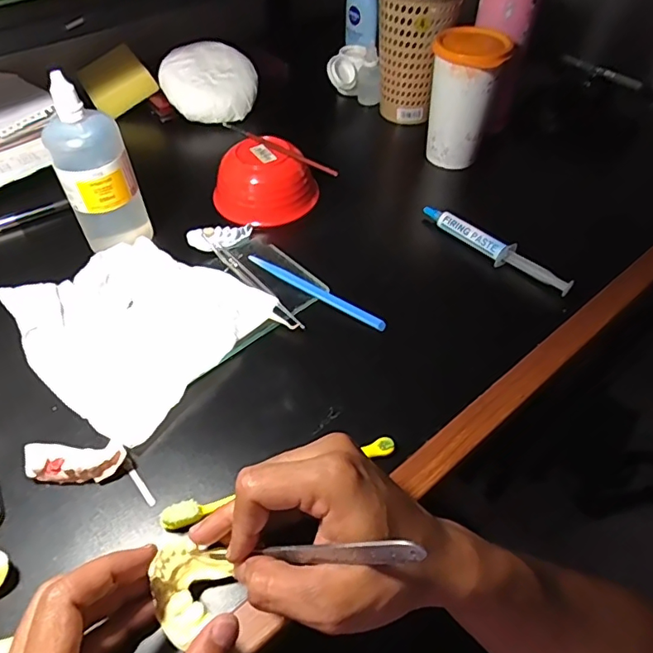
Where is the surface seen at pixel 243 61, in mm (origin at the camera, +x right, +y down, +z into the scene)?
(-105, -336, 645)

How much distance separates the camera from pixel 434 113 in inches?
21.07

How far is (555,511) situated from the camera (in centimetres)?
120.7

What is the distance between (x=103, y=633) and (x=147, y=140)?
1.849 ft

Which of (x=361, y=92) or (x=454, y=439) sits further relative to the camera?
(x=361, y=92)

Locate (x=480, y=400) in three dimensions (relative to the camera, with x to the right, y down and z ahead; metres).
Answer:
(0.112, 0.054, 0.370)

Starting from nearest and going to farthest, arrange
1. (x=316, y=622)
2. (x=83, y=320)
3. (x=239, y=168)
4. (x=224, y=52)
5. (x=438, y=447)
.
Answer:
(x=316, y=622), (x=438, y=447), (x=83, y=320), (x=239, y=168), (x=224, y=52)

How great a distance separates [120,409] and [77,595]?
0.157 meters

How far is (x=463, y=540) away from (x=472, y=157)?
0.417 metres

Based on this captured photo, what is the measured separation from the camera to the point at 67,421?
1.181 feet

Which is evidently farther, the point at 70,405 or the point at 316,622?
the point at 70,405

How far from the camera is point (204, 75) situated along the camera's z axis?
2.037ft

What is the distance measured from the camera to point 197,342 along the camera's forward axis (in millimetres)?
396

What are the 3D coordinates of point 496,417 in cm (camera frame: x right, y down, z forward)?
(12.2, 6.5, 36.3)

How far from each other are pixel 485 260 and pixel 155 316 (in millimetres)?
296

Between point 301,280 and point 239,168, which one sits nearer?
point 301,280

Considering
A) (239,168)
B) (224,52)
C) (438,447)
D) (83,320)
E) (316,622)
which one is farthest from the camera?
(224,52)

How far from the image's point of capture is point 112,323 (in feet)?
1.329

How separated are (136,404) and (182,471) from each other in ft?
0.201

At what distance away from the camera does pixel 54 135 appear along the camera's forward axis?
0.395 m

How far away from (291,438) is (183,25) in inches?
28.58

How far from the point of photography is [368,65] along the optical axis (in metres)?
0.633

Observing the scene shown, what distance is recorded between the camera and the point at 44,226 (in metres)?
0.512
